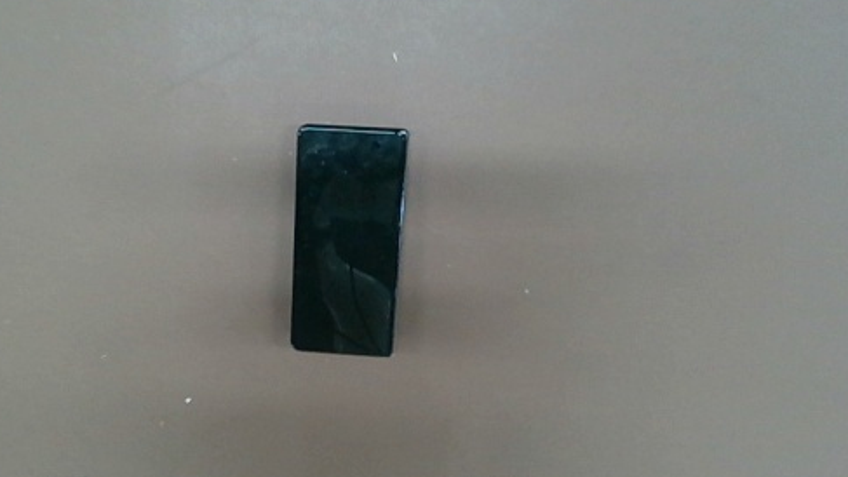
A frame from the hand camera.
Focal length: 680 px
Before the grasp: does the phone located at column 349, row 166 fit within a 0.044 meters grip aperture? -> No.
Looking at this picture, how long is the phone located at column 349, row 166 in m? Answer in a sentence. -> A ruler laid along the phone located at column 349, row 166 would read about 0.155 meters.
What depth does the camera see the phone located at column 349, row 166 at in m? Answer in a sentence. -> The estimated depth of the phone located at column 349, row 166 from the camera is 0.437 meters.
